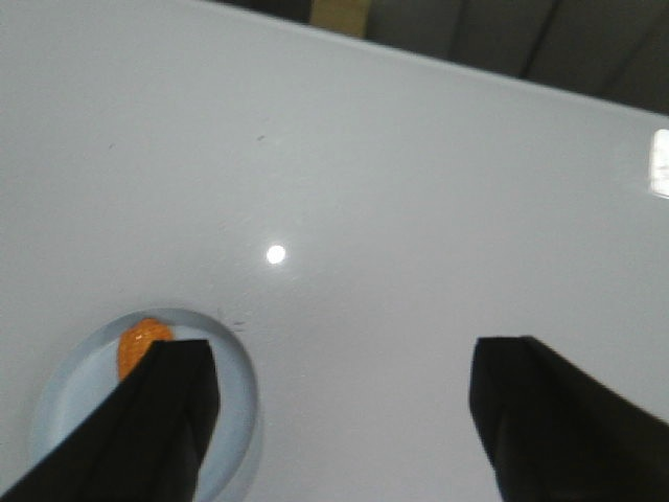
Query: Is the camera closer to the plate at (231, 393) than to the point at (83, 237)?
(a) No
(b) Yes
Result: (b)
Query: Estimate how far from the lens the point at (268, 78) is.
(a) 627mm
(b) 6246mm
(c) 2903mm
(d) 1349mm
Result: (a)
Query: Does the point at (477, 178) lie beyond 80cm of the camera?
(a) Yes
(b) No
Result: (b)
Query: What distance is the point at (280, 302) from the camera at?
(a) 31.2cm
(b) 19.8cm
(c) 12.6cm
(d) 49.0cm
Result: (d)
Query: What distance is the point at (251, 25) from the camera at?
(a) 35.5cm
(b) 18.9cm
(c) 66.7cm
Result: (c)
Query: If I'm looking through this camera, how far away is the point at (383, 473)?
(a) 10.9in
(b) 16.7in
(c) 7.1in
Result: (b)
